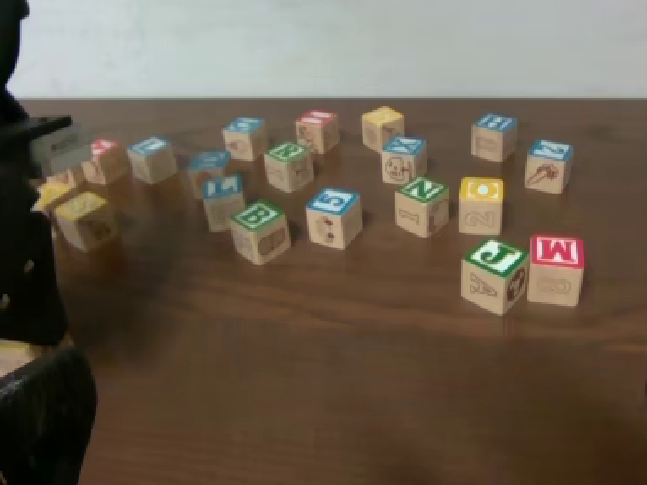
In the left-right direction, the small wooden cube near (494, 266) is displaced from the claw by 3.1 inches right.
The sideways correction needed to align the end effector with the yellow-faced cube near (483, 190) is 3.4 inches right.
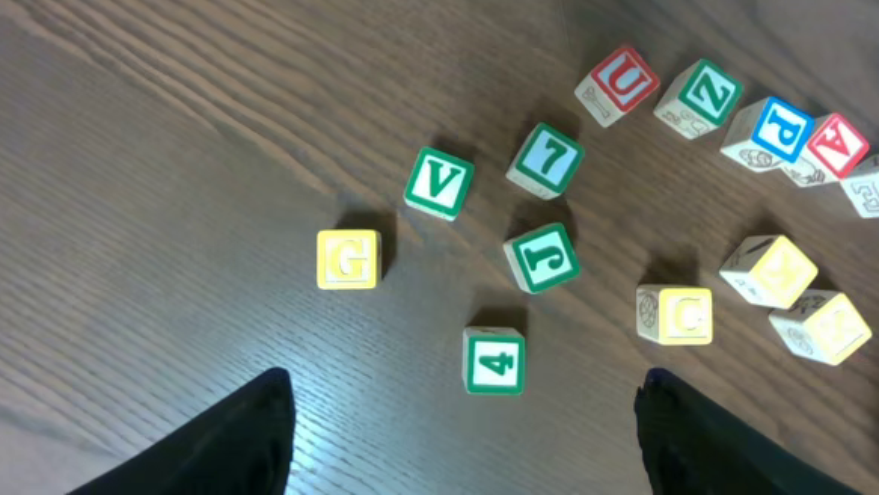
In the left-right direction, the green-faced letter cube near (540, 252) is displaced from the claw by 1.7 inches right.
The sideways correction needed to align the end effector with the small wooden cube near (822, 328) is 7.9 inches right.
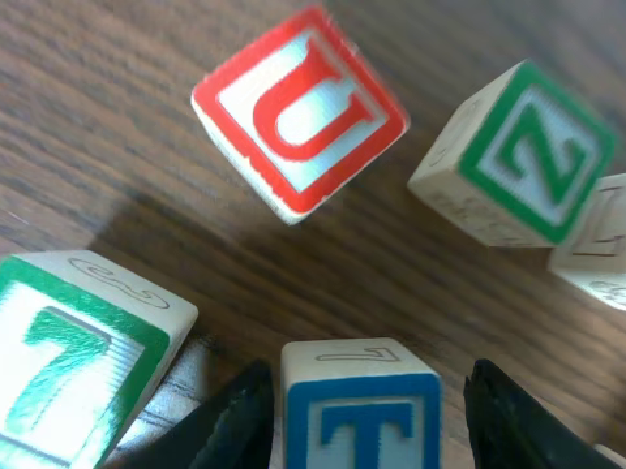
In the left-right direction, the half-hidden cube near (69, 331) is displaced from the claw by 1.9 inches left.
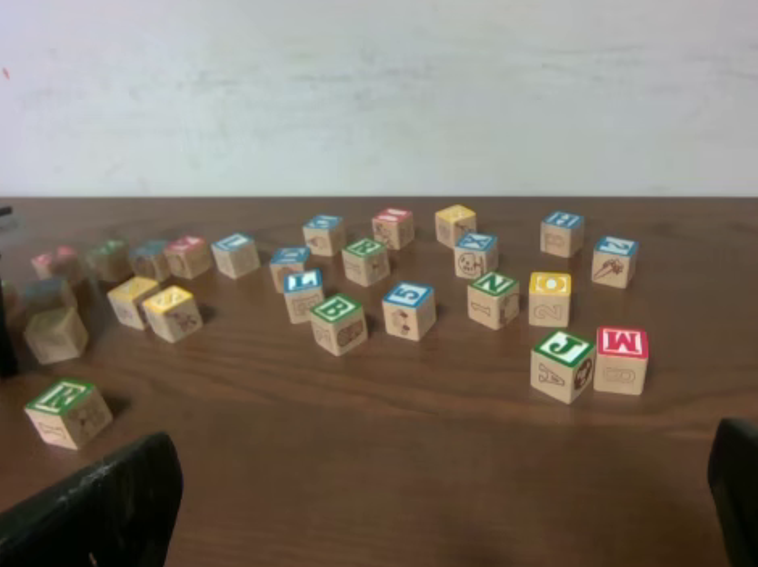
In the left-right direction, the yellow-faced cube near (552, 284) is displaced from the claw by 3.4 inches right.
